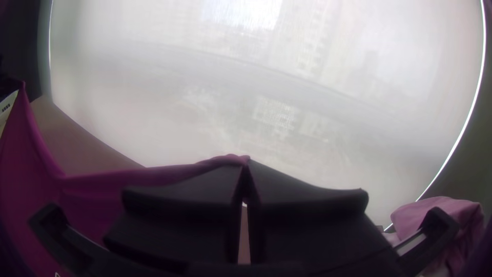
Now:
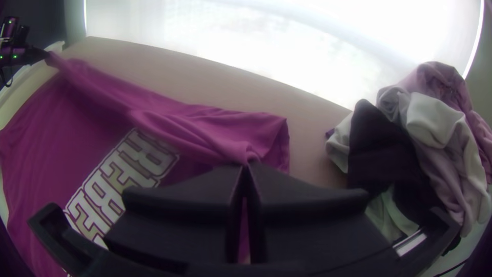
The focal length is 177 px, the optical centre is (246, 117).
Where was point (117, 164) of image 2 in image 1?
out of view
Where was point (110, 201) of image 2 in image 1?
out of view
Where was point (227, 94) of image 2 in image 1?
hidden
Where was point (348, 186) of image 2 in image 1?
out of view
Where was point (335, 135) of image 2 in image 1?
out of view
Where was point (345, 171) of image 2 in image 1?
out of view
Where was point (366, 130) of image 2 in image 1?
out of view
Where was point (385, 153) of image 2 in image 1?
out of view
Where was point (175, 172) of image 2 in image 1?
out of view
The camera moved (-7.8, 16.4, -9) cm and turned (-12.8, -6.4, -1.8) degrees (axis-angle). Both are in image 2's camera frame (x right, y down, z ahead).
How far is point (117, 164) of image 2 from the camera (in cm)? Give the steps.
Same point in image 1: out of view, so can't triangulate
Depth ~ 17.6 cm
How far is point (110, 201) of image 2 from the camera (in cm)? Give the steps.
Same point in image 1: out of view, so can't triangulate
Depth ~ 14.0 cm
